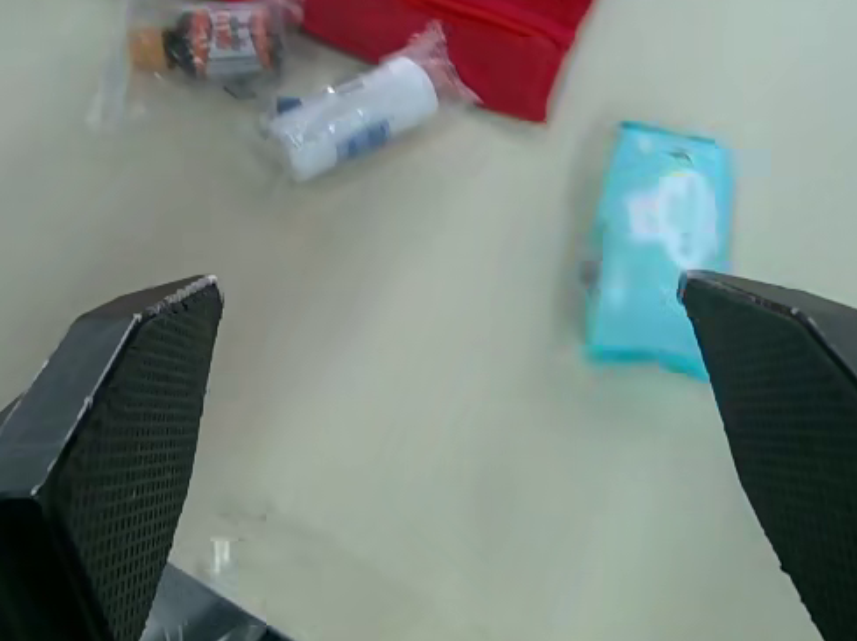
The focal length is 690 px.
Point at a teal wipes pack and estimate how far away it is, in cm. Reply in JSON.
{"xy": [665, 216], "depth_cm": 23.6}
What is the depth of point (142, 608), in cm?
7.2
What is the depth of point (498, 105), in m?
0.28
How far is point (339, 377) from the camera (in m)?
0.23
